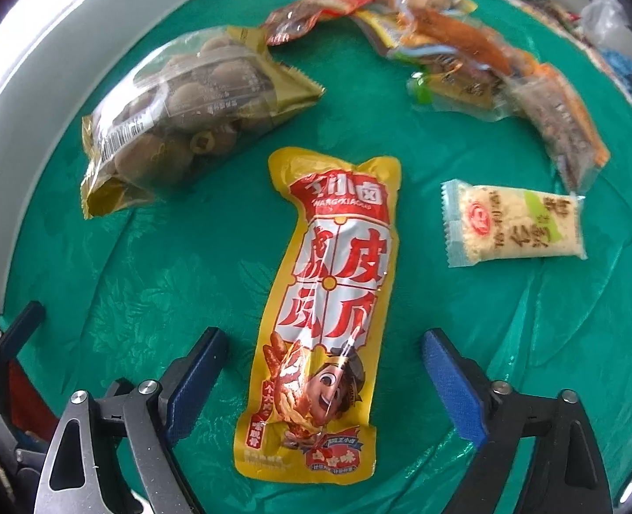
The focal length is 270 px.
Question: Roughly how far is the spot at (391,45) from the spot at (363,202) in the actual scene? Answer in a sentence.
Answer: The spot at (391,45) and the spot at (363,202) are 123 mm apart.

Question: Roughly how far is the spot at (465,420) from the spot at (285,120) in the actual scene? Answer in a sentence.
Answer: The spot at (465,420) and the spot at (285,120) are 170 mm apart.

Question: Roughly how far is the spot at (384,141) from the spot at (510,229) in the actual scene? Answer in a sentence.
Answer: The spot at (384,141) and the spot at (510,229) are 94 mm apart.

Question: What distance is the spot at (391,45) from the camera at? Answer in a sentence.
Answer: The spot at (391,45) sits 139 mm from the camera.

